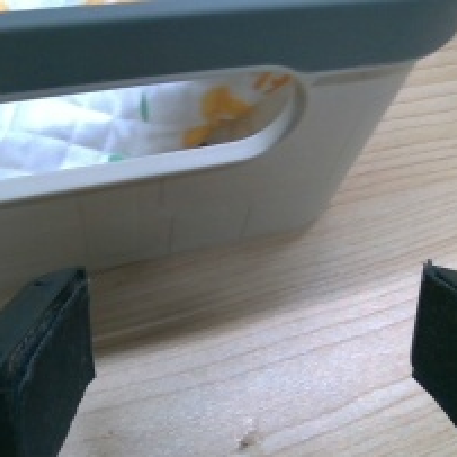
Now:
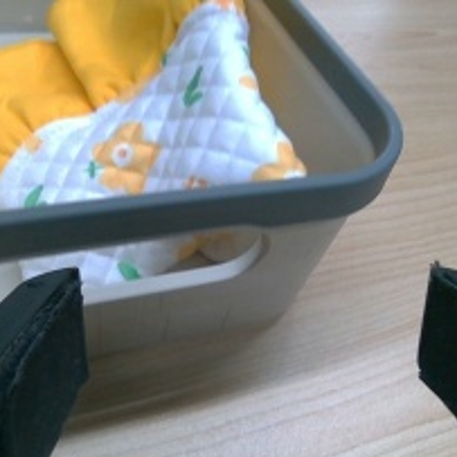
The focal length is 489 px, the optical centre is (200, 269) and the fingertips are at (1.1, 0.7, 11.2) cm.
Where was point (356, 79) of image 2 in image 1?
out of view
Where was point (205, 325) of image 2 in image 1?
[221, 232]
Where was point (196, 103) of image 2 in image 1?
out of view
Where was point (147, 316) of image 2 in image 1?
[145, 216]
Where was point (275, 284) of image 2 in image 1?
[308, 178]
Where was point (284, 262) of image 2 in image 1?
[322, 140]
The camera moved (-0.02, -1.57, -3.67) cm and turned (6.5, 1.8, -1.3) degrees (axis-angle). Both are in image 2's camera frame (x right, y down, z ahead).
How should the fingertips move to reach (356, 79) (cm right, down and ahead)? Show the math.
In image 1: out of view, so can't triangulate
Depth by eye: about 17.2 cm
Right of the camera = (x - centre x) * depth / focal length = (356 - 200) * 17.2 / 489 = 5.5 cm
Down from the camera = (y - centre y) * depth / focal length = (79 - 269) * 17.2 / 489 = -6.7 cm
From the fingertips = (right, down, depth) - fingertips = (5.5, -6.7, 17.2) - (1.1, 0.7, 11.2) = (4.4, -7.4, 6.0) cm
Is that point where the fingertips would close? no
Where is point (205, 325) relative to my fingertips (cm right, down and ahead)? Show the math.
In image 1: (221, 232)
Lens distortion: small
Corrected for the turn = (221, 232) rotated by (-6.5, -1.8, 1.3) degrees = (206, 288)
Shift in y = 288 - 325 = -37 px
Pixels from centre = 288 - 269 = 19 px
Depth = (focal length * move down - pixels from centre * move ahead) / shift = (489 * (-1.57) - 19 * (-3.67)) / (-37) = (-767.73 - (-69.73)) / (-37) = -698 / (-37) = 18.9 cm
Right of the camera = (x - centre x) * depth / focal length = (205 - 200) * 18.9 / 489 = 0.2 cm
Down from the camera = (y - centre y) * depth / focal length = (325 - 269) * 18.9 / 489 = 2.2 cm
From the fingertips = (right, down, depth) - fingertips = (0.2, 2.2, 18.9) - (1.1, 0.7, 11.2) = (-0.9, 1.5, 7.7) cm
Is that point where the fingertips would close? no
